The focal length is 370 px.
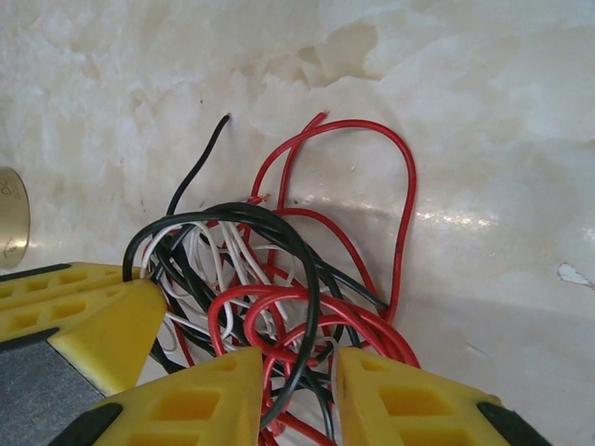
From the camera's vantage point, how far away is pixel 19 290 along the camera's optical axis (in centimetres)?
13.0

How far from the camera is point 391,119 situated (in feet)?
0.509

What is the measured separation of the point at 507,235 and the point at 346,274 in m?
0.067

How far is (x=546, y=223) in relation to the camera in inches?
5.01

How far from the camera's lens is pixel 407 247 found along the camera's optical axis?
153 millimetres

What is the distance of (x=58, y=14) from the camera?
0.964 ft

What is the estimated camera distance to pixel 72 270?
0.142 meters

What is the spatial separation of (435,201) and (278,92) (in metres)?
0.095

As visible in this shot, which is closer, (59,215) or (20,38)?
(59,215)

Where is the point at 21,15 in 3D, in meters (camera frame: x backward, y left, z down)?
(-0.325, 0.247, -0.190)

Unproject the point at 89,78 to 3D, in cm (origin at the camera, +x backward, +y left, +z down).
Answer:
(-27.2, 15.6, -11.2)

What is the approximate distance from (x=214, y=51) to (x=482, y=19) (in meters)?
0.138

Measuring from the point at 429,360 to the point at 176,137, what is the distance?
0.606ft

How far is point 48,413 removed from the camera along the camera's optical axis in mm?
106

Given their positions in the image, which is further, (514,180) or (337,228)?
(337,228)

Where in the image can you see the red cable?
(410, 200)

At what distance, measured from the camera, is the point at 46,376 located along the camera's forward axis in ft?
0.338

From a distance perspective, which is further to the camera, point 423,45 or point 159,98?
point 159,98
